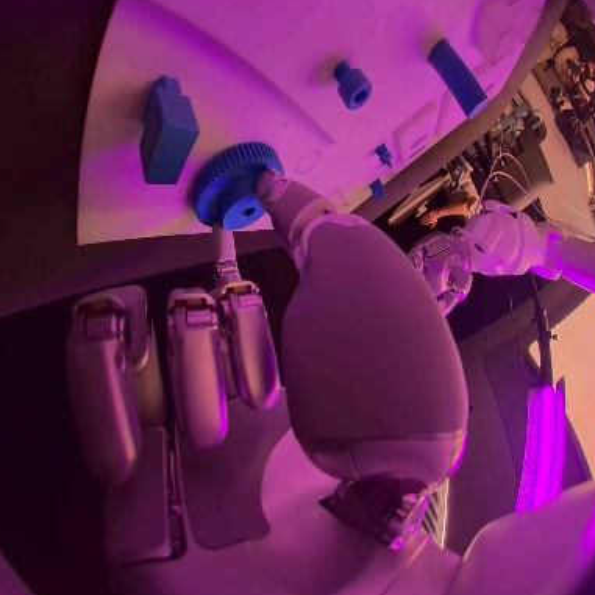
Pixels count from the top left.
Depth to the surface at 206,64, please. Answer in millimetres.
52 millimetres
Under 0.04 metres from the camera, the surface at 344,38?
no
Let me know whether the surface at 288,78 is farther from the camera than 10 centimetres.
no
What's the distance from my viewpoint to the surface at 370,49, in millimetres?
66 millimetres
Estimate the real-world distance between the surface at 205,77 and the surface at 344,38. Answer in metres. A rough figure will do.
0.06 metres
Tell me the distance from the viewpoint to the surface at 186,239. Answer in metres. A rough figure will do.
0.17 metres
